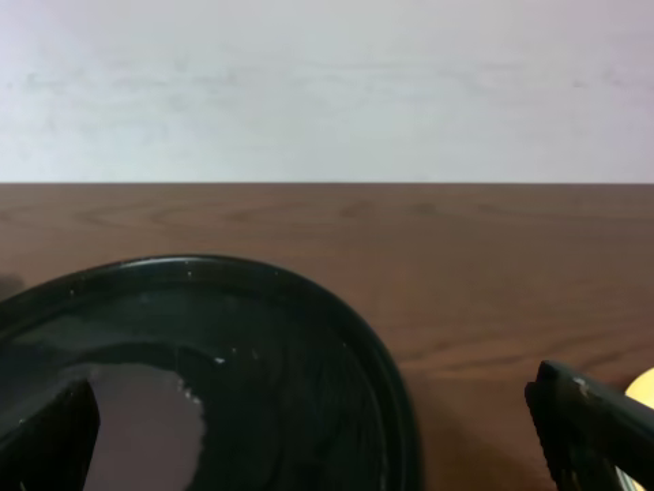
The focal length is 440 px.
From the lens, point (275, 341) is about 34.0 centimetres away.
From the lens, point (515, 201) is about 57.0 centimetres away.
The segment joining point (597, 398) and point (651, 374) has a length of 27.4 centimetres.
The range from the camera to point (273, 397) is 29.5 centimetres.
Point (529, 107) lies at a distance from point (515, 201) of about 11.6 centimetres.
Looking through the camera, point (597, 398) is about 7.7 centimetres away.
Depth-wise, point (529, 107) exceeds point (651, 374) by 26.4 centimetres.
